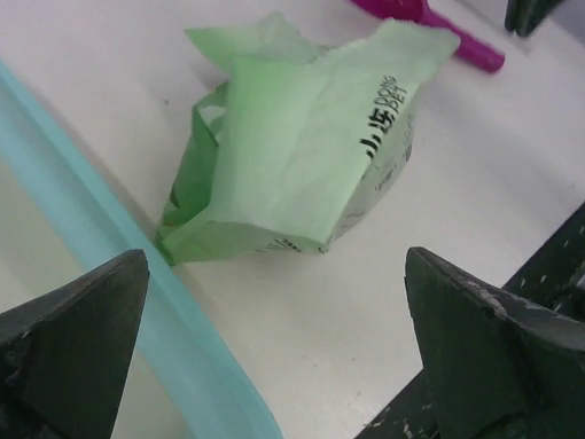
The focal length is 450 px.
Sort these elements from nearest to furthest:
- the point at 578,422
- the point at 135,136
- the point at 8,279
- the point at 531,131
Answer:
1. the point at 578,422
2. the point at 8,279
3. the point at 135,136
4. the point at 531,131

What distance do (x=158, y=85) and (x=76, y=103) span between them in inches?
3.18

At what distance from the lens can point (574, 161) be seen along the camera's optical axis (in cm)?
49.4

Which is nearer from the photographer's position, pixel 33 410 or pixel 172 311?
pixel 33 410

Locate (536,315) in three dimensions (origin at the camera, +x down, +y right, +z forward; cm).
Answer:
(1.9, 4.9, 9.1)

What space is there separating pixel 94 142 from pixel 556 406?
0.416m

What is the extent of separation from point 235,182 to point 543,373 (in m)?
0.143

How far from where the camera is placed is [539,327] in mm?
84

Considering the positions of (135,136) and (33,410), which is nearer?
(33,410)

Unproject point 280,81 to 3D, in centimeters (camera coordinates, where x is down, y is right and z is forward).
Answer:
(-6.9, -0.6, 22.0)

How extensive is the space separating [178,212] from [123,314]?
220 mm

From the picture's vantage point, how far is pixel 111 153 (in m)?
0.404

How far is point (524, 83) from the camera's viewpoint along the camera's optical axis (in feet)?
1.745

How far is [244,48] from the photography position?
345mm

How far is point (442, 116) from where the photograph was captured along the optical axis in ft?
1.601

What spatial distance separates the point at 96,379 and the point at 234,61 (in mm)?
174

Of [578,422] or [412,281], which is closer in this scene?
[578,422]

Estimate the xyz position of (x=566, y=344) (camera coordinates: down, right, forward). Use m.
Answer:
(0.020, 0.044, 0.074)

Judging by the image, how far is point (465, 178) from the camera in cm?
45.8

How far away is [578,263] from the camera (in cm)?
44.4

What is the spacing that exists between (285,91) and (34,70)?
340 mm

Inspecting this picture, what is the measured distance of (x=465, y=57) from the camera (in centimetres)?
52.9

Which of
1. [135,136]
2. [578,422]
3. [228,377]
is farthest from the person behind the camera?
[135,136]
